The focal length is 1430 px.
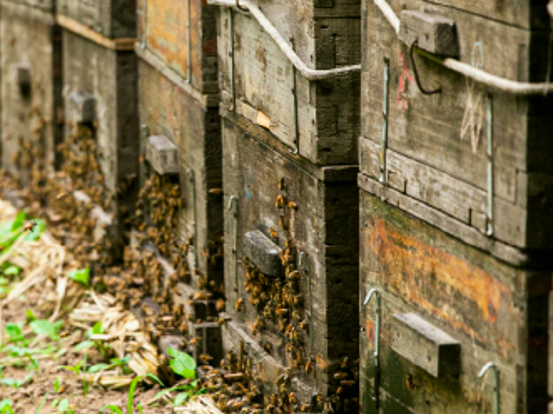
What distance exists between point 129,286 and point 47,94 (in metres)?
1.17

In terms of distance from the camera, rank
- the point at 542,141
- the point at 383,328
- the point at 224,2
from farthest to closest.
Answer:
1. the point at 224,2
2. the point at 383,328
3. the point at 542,141

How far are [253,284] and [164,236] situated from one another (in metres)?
0.93

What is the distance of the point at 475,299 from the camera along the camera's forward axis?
10.4 feet

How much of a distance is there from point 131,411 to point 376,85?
1.59 m

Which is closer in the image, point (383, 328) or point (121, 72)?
point (383, 328)

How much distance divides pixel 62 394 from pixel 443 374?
200 cm

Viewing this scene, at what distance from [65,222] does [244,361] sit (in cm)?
186

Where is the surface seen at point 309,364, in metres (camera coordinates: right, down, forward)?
(0.09, 0.43, 3.99)

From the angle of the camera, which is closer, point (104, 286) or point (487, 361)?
point (487, 361)

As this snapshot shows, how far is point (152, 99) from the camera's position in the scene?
17.2 ft

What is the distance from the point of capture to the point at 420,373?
11.4 ft

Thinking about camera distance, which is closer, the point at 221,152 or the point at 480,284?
the point at 480,284

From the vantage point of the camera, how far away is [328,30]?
145 inches

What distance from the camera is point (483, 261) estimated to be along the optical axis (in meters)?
3.12

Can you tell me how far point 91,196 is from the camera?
5.82 m

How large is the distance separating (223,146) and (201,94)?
0.59 ft

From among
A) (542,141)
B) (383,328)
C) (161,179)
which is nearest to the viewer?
(542,141)

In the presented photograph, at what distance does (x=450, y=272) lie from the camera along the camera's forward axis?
327 centimetres

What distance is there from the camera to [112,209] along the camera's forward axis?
18.4 feet

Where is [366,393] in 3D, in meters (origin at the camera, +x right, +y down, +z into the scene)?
(0.23, 0.47, 3.73)

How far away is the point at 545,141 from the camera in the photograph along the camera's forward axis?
2.96 meters

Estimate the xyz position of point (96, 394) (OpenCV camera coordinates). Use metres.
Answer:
(-0.62, 0.65, 4.91)
